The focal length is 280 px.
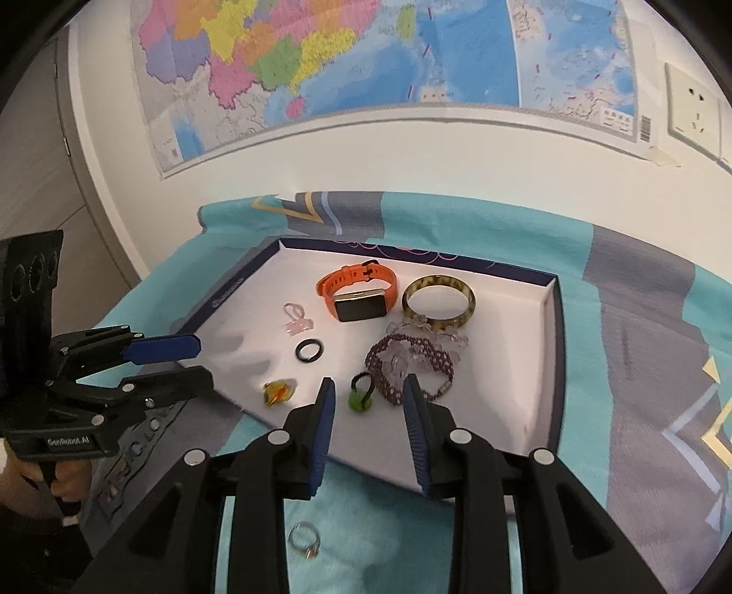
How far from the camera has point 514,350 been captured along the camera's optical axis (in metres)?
0.187

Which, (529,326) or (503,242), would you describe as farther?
(503,242)

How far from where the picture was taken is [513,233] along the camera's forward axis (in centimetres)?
26.9

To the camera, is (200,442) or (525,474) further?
(200,442)

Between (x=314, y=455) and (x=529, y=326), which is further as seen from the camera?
(x=529, y=326)

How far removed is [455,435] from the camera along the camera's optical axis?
76 millimetres

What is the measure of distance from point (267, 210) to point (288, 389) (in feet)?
1.123

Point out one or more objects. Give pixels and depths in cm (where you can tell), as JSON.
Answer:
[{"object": "pink charm", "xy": [298, 320], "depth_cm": 24.6}, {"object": "mottled bangle", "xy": [439, 302]}, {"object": "pale ring", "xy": [304, 542]}, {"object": "black ring", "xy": [309, 351]}, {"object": "green-stone ring", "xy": [362, 398]}, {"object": "orange watch", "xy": [357, 293], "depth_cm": 22.4}]

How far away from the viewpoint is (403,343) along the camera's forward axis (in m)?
0.193

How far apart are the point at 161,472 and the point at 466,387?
0.792 feet

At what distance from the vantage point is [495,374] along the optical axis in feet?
0.579

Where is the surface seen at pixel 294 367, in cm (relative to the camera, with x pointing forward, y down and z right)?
(21.0, 3.9, -5.6)

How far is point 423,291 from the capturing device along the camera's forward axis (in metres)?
0.248

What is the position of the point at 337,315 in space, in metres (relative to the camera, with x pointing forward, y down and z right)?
(0.231, 0.000, -0.025)

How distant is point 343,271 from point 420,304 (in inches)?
3.08

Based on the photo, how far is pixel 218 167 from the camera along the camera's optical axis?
0.426m

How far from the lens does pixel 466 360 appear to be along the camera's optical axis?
0.190 metres

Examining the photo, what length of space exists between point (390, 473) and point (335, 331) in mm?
123
